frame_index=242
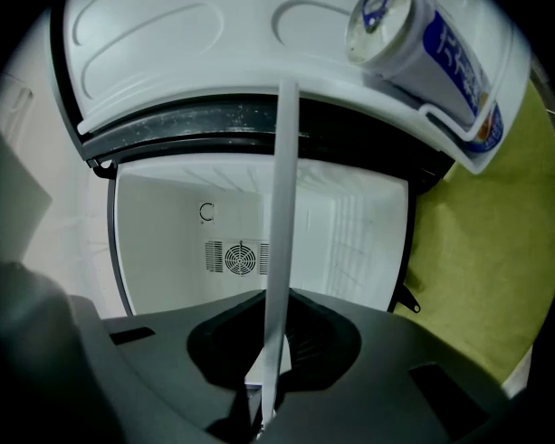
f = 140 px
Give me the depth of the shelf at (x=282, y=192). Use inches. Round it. 3
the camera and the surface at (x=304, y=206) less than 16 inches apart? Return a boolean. True
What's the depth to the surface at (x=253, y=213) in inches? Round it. 11
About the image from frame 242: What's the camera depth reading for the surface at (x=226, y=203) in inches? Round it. 11
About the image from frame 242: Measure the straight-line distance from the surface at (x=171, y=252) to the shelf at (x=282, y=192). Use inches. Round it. 11
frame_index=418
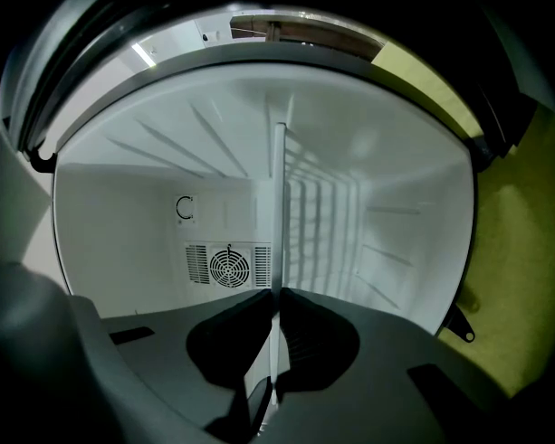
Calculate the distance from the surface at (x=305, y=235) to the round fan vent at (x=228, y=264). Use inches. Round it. 6
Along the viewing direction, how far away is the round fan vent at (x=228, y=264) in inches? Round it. 10
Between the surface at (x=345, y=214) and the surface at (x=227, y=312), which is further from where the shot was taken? surface at (x=345, y=214)
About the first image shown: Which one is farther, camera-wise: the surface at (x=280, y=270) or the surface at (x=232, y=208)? surface at (x=232, y=208)
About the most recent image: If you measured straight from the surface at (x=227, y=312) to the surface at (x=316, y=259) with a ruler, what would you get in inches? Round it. 9
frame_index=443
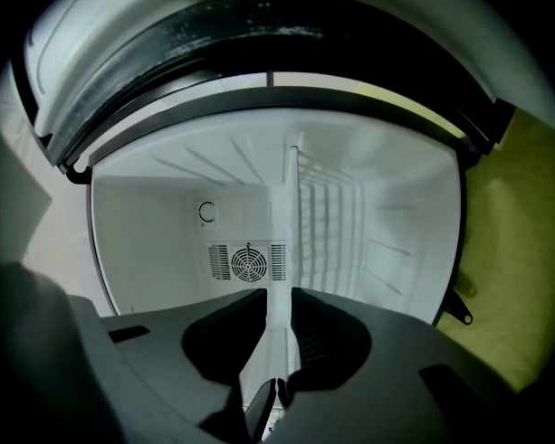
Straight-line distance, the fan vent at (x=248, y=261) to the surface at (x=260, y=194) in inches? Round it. 6
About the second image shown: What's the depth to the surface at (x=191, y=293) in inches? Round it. 10
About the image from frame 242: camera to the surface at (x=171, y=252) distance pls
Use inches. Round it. 9
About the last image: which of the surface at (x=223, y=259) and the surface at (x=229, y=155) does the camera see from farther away surface at (x=223, y=259)
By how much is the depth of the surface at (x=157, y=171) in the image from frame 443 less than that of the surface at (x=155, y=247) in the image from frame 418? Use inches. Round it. 3
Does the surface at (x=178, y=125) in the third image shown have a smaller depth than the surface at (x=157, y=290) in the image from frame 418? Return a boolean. True
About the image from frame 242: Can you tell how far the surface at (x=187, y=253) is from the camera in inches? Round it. 10
